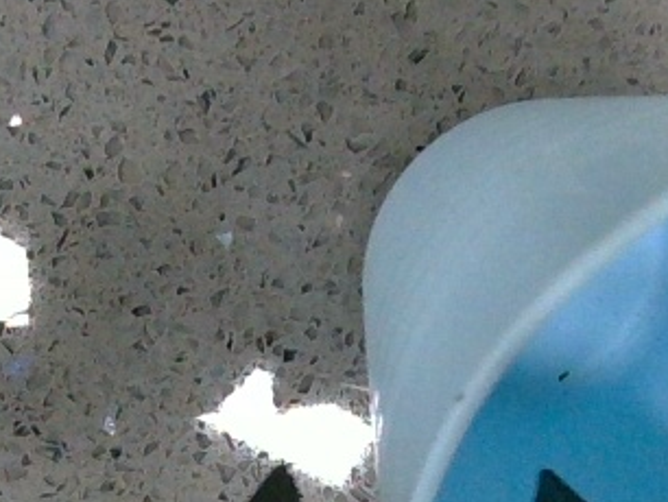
For this image, determine the depth of the spot at pixel x=328, y=297. Answer in centimetres.
14.8
For this image, determine the depth of the spot at pixel x=280, y=57. Answer in centimetres.
14.0
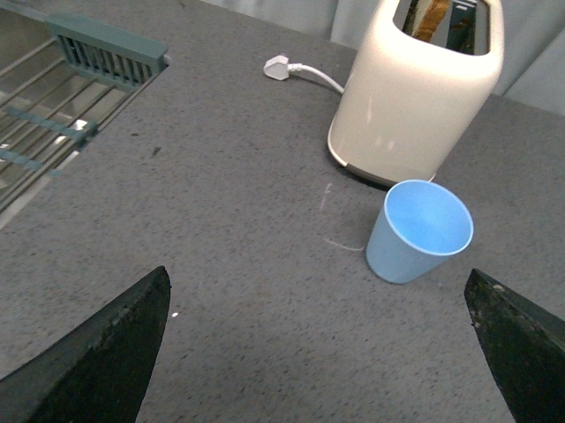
For this image, determine the depth of the cream toaster at x=423, y=88. Answer in centimetres.
31.2
For this image, determine the depth of the spot at pixel x=412, y=114. Answer in centimetres.
33.3
